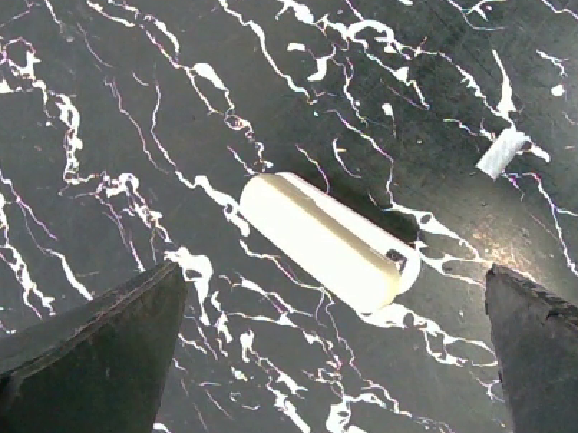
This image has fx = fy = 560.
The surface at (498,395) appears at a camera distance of 0.311 m.
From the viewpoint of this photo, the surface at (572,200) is 0.277 m away.
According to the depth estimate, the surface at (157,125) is 0.388 m from the camera.
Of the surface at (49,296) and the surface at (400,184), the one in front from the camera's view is the surface at (400,184).
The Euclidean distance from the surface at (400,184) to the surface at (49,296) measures 0.304 m.
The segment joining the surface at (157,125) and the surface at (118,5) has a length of 0.086 m.
